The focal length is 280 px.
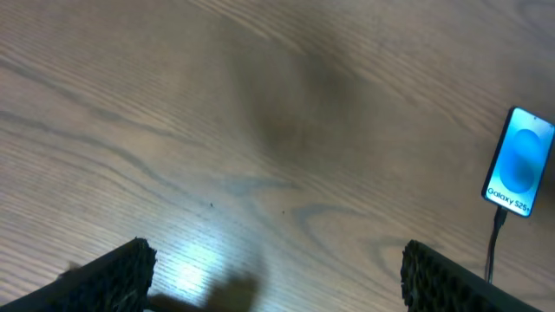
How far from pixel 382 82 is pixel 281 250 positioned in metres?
0.283

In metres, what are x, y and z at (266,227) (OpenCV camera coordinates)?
(-0.019, 0.095, 0.374)

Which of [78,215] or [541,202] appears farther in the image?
[541,202]

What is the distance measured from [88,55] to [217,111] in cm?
18.6

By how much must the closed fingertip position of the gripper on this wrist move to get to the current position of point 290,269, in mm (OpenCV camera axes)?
(14, 117, 276)

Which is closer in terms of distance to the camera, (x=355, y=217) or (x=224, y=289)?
(x=224, y=289)

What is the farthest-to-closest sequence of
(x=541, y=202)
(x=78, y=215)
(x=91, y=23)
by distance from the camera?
(x=541, y=202)
(x=91, y=23)
(x=78, y=215)

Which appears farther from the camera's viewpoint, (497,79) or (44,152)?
(497,79)

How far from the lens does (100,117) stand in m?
0.366

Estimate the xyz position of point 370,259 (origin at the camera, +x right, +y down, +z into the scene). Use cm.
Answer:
(12.3, 14.2, 38.4)

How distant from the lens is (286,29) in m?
0.411

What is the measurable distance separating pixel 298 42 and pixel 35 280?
0.456 metres

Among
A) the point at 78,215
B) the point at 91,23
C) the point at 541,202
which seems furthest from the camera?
the point at 541,202

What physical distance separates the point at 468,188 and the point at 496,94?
0.158 metres

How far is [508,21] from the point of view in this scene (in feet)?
1.498

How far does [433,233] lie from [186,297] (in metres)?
0.345

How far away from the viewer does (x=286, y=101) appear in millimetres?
398

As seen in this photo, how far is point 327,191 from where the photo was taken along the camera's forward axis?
1.276 ft

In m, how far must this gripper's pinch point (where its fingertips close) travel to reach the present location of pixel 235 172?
0.289

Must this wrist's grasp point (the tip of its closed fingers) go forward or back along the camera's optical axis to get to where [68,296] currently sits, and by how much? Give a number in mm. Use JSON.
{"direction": "back", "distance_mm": 36}

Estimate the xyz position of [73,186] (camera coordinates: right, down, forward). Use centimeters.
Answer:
(-26.2, 3.9, 35.3)

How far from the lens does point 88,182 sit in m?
0.355

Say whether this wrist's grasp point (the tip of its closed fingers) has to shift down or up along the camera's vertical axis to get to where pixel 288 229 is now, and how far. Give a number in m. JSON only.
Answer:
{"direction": "down", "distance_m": 0.064}

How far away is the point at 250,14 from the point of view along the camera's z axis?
0.408 meters

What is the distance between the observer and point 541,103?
44.5 centimetres

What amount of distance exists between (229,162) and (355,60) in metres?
0.239

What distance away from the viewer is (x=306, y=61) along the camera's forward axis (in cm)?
40.9
